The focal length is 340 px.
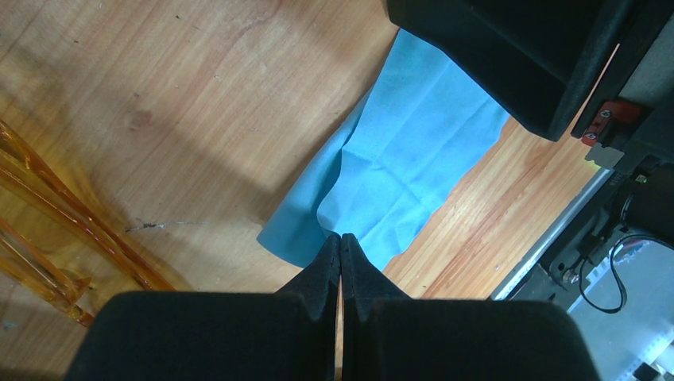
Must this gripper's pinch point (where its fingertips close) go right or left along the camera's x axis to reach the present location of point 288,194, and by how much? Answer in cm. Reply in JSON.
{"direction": "left", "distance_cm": 2.3}

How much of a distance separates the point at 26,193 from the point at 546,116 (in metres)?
0.163

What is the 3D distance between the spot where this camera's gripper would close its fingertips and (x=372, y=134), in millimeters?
48

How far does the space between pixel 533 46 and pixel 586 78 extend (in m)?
0.017

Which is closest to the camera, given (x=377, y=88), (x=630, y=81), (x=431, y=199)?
(x=630, y=81)

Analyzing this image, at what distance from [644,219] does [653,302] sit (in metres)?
0.296

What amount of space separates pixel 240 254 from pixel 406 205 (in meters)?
0.089

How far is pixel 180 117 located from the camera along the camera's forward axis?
0.124 meters

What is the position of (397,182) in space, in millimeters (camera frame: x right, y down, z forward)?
(28, -6, 176)

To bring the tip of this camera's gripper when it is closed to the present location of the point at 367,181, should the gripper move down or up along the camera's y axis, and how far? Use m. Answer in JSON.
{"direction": "up", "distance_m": 0.025}

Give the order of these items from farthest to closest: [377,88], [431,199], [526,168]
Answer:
[526,168], [431,199], [377,88]

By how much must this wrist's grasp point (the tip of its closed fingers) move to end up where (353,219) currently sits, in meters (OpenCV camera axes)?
(0.006, -0.006, 0.022)

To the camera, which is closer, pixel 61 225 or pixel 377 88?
pixel 61 225

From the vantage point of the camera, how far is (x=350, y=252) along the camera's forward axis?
11.4cm

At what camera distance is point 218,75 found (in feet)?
0.405

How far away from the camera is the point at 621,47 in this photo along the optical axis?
6.9cm

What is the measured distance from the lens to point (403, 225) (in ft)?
0.626

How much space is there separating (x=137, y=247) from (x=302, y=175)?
0.073 m

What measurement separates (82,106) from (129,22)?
0.031 meters

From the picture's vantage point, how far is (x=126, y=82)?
0.113m

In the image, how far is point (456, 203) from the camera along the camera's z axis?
0.207m

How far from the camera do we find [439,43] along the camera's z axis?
0.403ft

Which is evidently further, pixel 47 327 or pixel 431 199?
pixel 431 199

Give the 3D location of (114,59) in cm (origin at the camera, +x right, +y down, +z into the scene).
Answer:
(-7.3, -4.3, 10.9)

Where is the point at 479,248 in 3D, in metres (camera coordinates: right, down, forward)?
(0.095, 0.038, 0.237)

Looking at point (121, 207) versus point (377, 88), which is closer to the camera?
point (121, 207)

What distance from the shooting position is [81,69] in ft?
0.348
